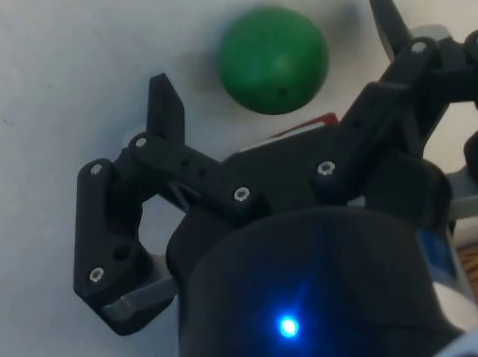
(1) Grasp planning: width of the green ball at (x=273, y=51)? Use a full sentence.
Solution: Width-wise, the green ball at (x=273, y=51) comes in at 42 mm.
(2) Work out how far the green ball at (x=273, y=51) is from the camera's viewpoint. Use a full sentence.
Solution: The green ball at (x=273, y=51) lies at roughly 222 mm from the camera.
